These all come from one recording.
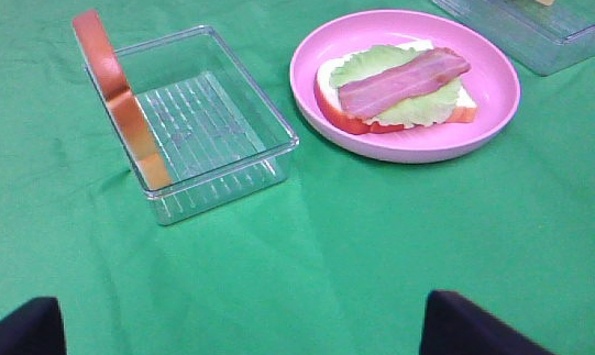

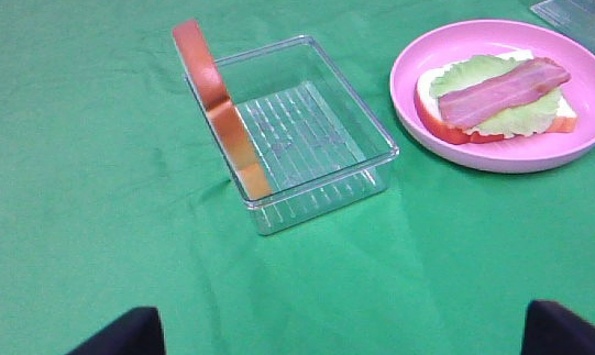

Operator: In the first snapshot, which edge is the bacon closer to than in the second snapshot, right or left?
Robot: left
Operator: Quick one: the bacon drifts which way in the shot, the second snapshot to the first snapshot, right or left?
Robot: left
